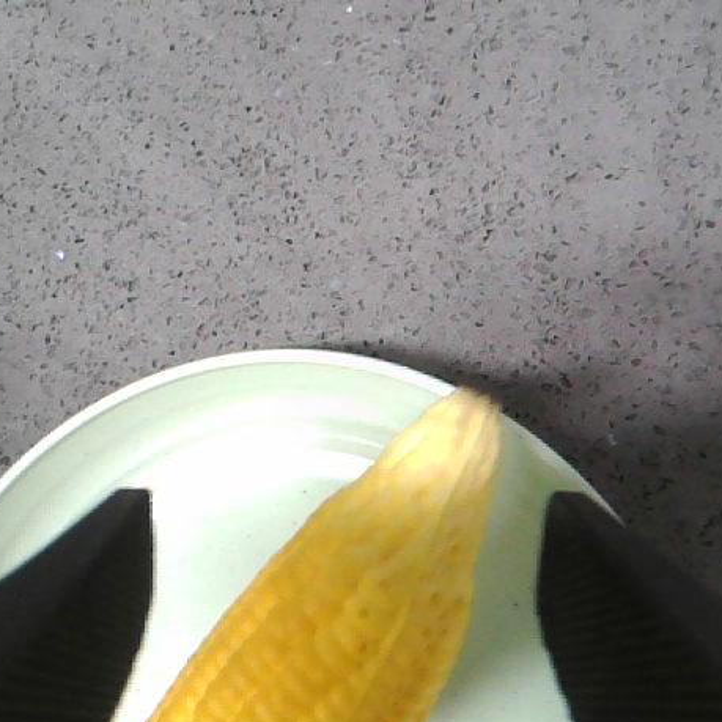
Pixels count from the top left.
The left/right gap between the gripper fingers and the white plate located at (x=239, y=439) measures 3 centimetres left.
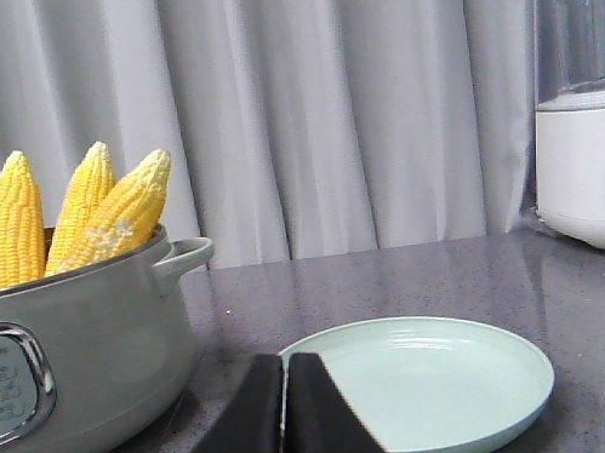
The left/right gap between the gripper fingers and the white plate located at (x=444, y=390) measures 11 centimetres right.
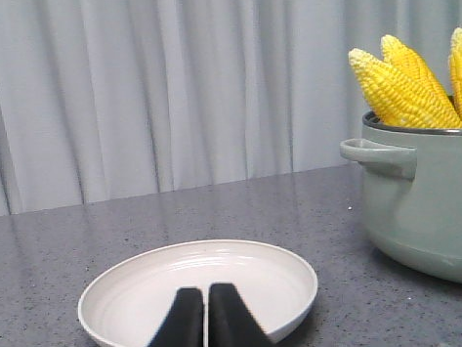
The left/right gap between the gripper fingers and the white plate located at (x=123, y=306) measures 6 centimetres left.
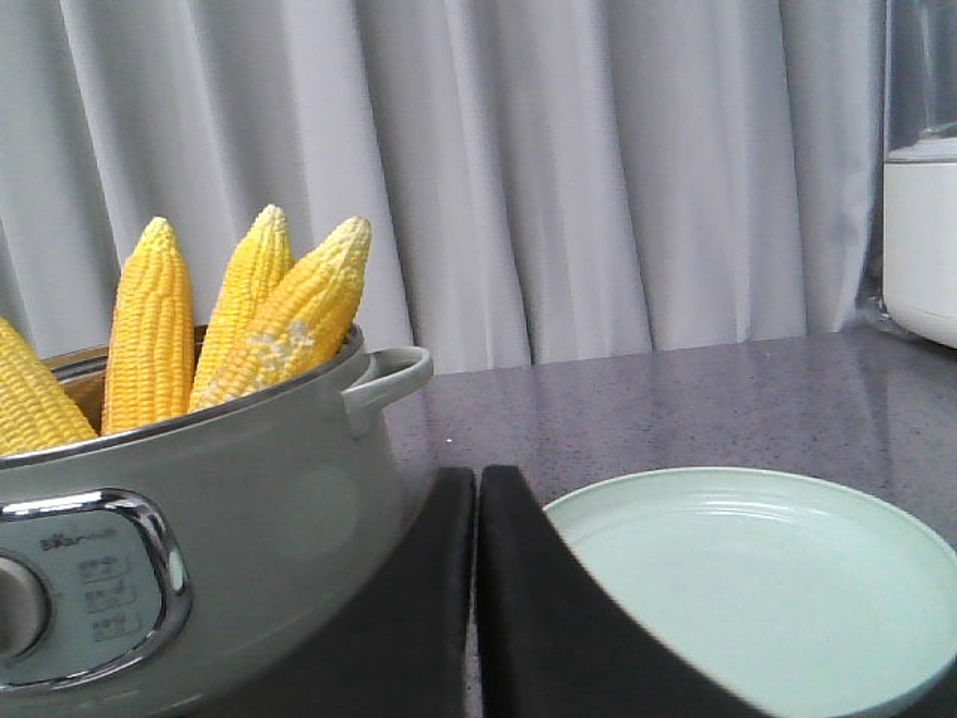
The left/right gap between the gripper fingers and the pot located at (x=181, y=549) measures 11 centimetres left.
